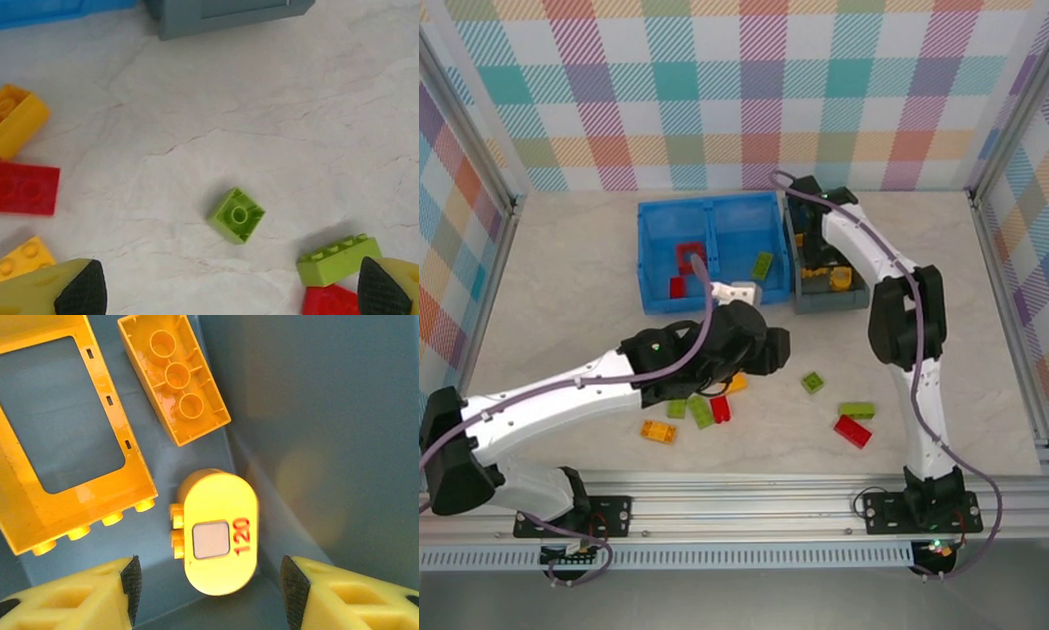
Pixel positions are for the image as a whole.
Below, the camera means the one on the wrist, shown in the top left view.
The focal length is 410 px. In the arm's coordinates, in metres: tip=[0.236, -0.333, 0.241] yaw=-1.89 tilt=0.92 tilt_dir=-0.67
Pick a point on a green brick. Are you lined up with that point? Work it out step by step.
Green brick: at (339, 260)
Going straight down, the gripper lands at: (97, 288)
Gap right in the image ≈ 0.178 m
Gap up in the image ≈ 0.020 m
Image right, in the arm's axes = (cos(yaw), sin(yaw)) = (cos(-1.89), sin(-1.89)) = (-0.314, -0.949)
Image up, in the arm's axes = (-sin(yaw), cos(yaw)) = (0.949, -0.314)
Move = gap right * image right + gap up * image up = 0.178 * (-0.314, -0.949) + 0.020 * (0.949, -0.314) = (-0.037, -0.175) m
Target = tip + move = (0.236, -0.333) + (-0.037, -0.175) = (0.199, -0.508) m
Length of the move = sqrt((-0.037)^2 + (-0.175)^2) = 0.179 m
Lined up (within 0.02 m)? 0.179 >= 0.02, so no
